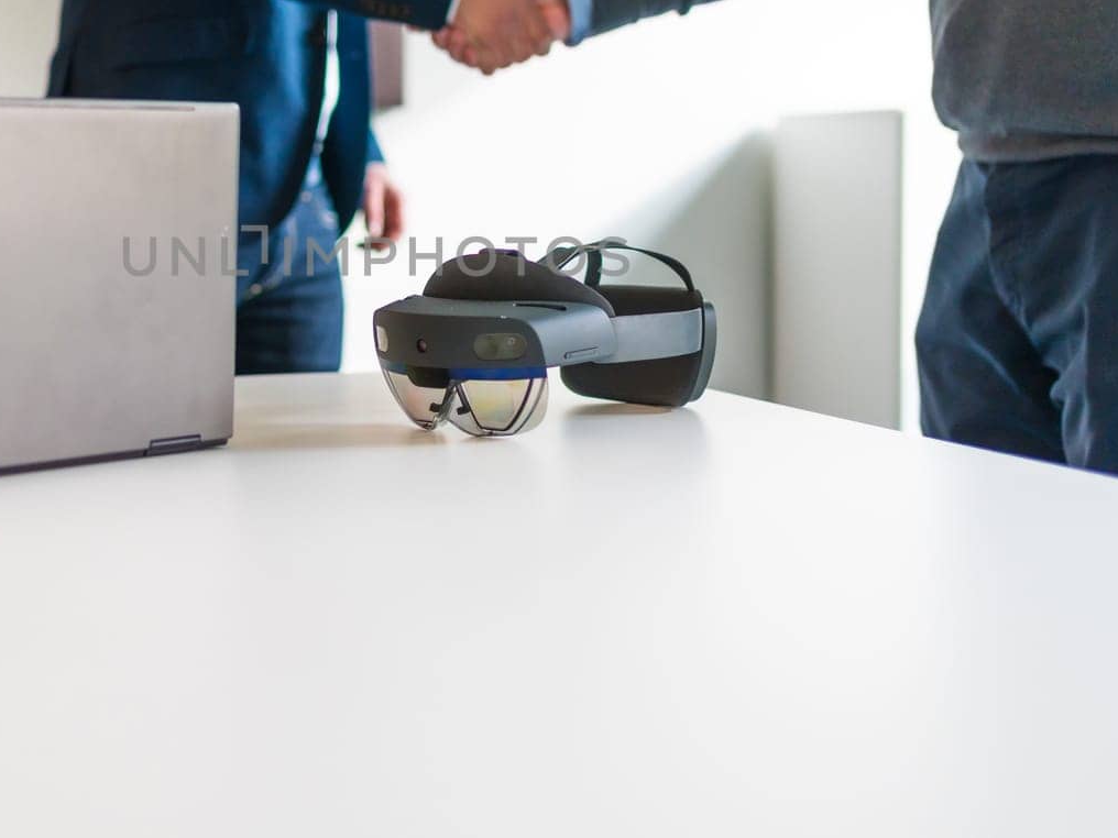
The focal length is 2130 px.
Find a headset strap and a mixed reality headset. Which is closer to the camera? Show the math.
Headset strap: at (598, 262), depth ≈ 163.6 cm
Mixed reality headset: at (538, 333), depth ≈ 145.3 cm
Comparison: 145.3 < 163.6
Closer: mixed reality headset
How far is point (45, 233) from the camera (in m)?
1.40
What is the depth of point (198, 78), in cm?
223.2
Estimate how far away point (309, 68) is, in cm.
231.9
